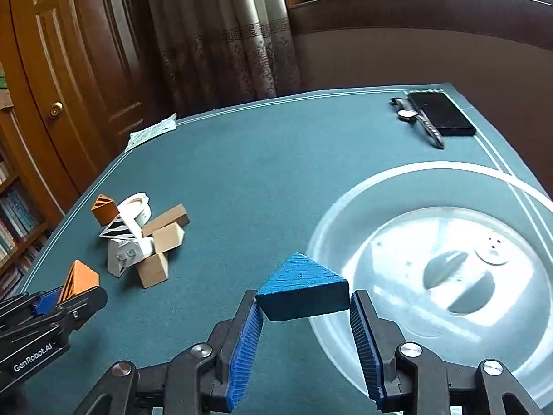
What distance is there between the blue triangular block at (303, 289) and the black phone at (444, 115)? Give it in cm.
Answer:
38.6 cm
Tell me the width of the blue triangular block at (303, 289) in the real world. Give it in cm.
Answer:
3.7 cm
